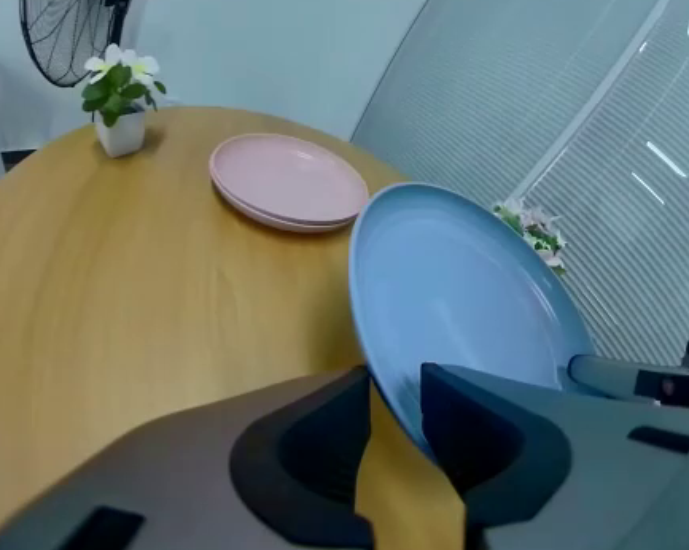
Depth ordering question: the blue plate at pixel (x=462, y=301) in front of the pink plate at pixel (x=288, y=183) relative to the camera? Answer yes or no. Yes.
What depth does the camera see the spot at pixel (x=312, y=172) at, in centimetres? Roughly 43.0cm.
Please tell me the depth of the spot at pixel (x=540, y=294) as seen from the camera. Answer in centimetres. Roughly 17.6cm.
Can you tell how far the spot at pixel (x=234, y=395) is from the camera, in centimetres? Roughly 19.3cm.
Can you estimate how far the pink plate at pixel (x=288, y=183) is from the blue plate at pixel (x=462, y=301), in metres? Roughly 0.349m.
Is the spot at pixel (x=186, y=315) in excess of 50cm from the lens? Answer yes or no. No.
